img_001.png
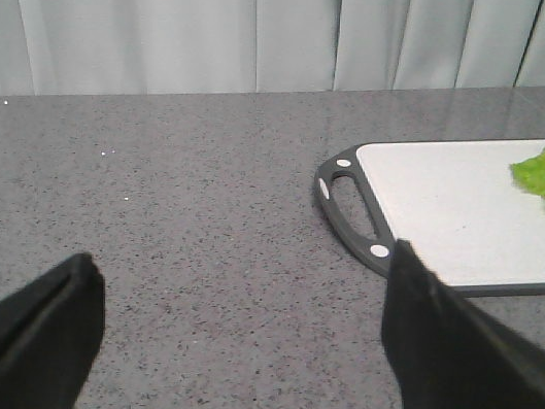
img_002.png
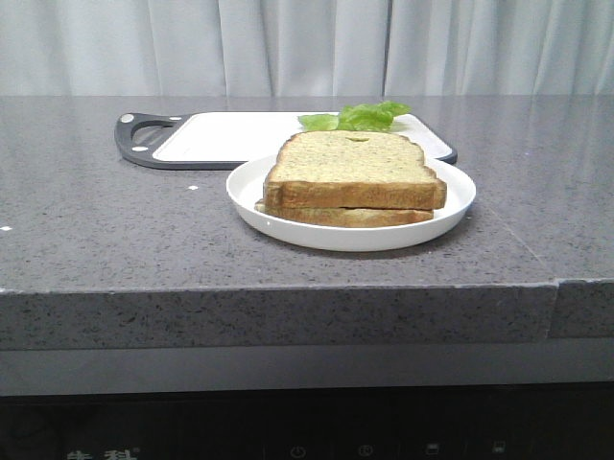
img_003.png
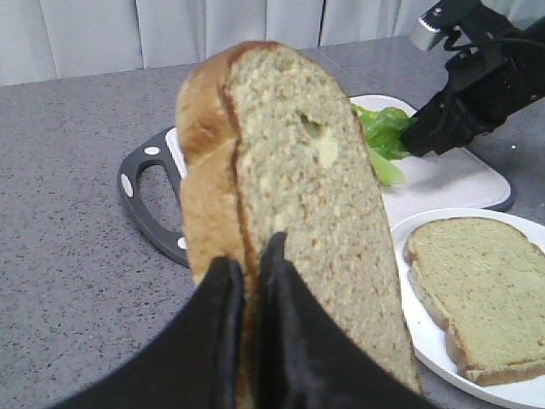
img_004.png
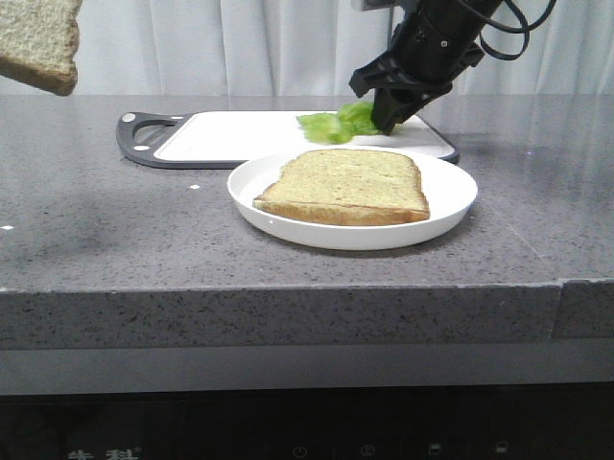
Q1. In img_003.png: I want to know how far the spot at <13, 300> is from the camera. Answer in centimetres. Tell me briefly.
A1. The depth of the spot at <13, 300> is 37 centimeters.

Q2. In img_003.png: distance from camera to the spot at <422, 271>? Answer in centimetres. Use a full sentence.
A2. Along the camera's viewing axis, the spot at <422, 271> is 38 centimeters out.

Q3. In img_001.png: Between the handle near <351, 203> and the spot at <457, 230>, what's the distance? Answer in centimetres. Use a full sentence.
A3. Taking depth into account, the handle near <351, 203> and the spot at <457, 230> are 10 centimeters apart.

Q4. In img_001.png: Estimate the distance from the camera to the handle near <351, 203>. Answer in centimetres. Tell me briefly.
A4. The handle near <351, 203> is at a depth of 50 centimeters.

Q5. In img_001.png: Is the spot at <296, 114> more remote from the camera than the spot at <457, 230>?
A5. Yes.

